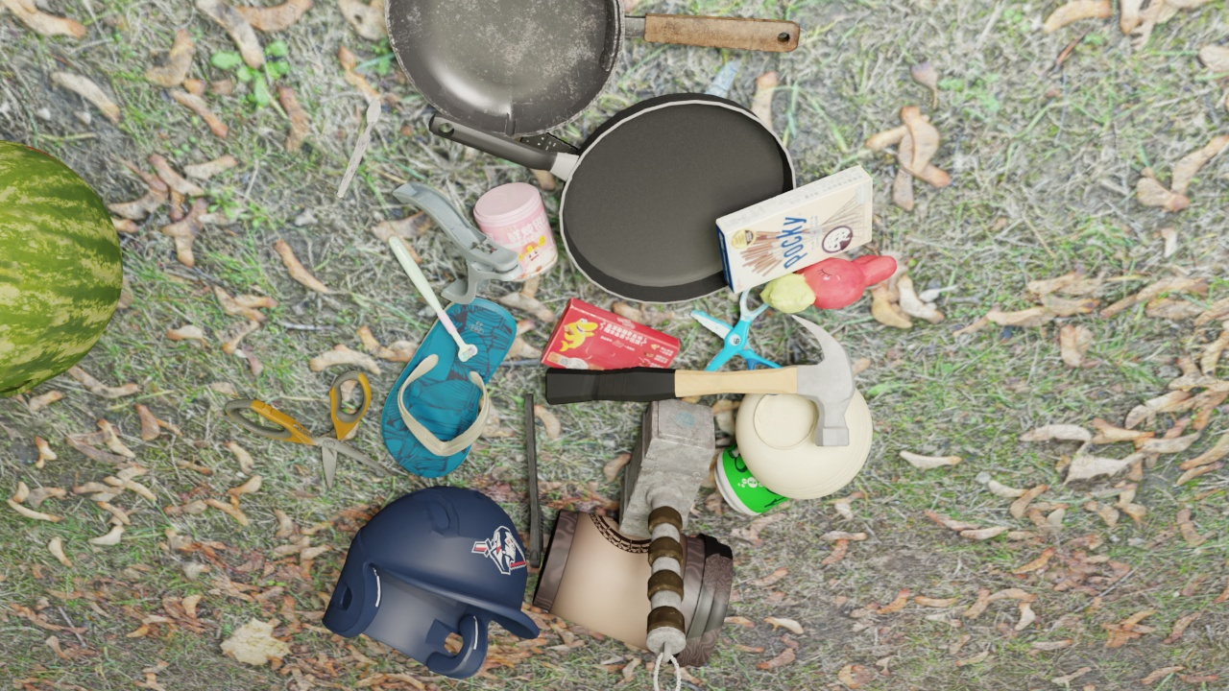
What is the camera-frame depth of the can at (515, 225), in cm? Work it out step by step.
Edges: (500, 185), (530, 278)
Real size across the view ≈ 9.7 cm
Size in the image = √((530 - 500)² + (278 - 185)²) = 98 px
Focal length ≈ 880 px
Depth = focal length · real size / size in the image = 880 · 9.7 / 98 = 87.1 cm
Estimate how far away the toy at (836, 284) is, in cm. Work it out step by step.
Edges: (764, 287), (892, 275)
Real size across the view ≈ 12.8 cm
Size in the image = √((892 - 764)² + (287 - 275)²) = 129 px
Depth = focal length · real size / size in the image = 880 · 12.8 / 129 = 87.3 cm
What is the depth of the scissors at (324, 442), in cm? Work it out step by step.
Edges: (228, 416), (368, 381)
Real size across the view ≈ 17.9 cm
Size in the image = √((368 - 228)² + (416 - 381)²) = 144 px
Depth = focal length · real size / size in the image = 880 · 17.9 / 144 = 109.4 cm
